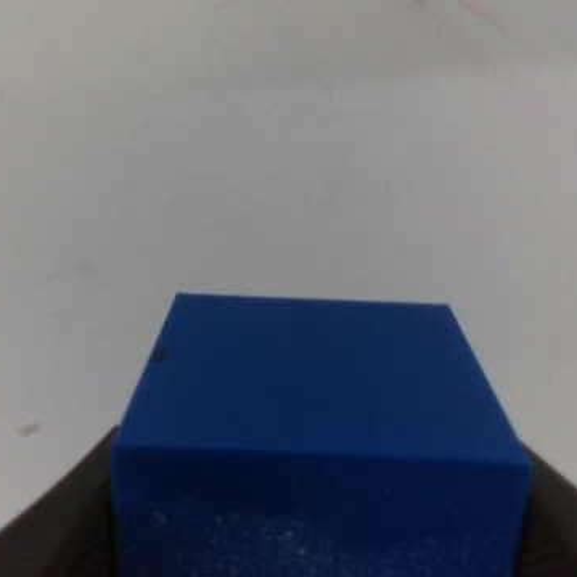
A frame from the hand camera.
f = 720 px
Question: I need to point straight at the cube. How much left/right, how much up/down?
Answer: Right: 0.1 cm, up: 2.0 cm

